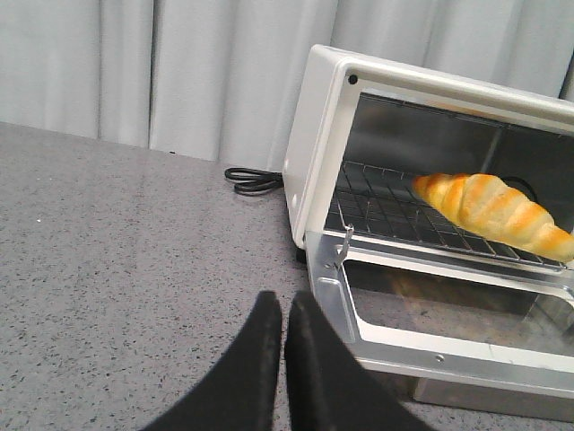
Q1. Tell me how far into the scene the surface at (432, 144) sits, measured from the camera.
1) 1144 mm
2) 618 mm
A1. 2

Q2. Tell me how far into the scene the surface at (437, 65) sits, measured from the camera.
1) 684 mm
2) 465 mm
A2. 1

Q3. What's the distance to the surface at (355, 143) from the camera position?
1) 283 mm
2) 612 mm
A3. 2

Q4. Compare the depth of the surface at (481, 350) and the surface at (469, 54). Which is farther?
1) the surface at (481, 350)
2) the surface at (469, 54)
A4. 2

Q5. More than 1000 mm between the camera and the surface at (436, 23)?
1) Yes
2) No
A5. 2

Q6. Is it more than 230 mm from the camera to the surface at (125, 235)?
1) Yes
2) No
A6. 1

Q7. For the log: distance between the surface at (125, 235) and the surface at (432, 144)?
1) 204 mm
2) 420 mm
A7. 2

